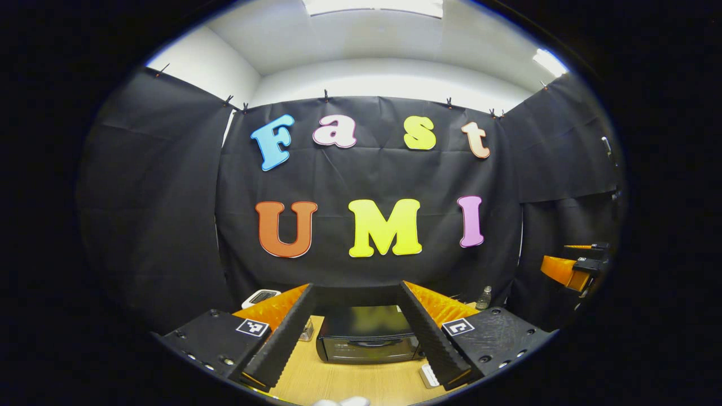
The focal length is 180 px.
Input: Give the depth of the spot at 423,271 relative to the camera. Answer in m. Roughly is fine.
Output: 0.78 meters.
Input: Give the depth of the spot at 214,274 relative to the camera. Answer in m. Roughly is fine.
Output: 0.63 meters.
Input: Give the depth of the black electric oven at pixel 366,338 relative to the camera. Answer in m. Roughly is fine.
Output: 0.35 meters.
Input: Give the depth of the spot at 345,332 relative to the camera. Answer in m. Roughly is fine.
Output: 0.38 meters.
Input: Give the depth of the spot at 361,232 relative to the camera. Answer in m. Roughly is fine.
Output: 0.81 meters.
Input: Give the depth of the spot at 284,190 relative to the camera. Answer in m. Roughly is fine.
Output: 0.84 meters.
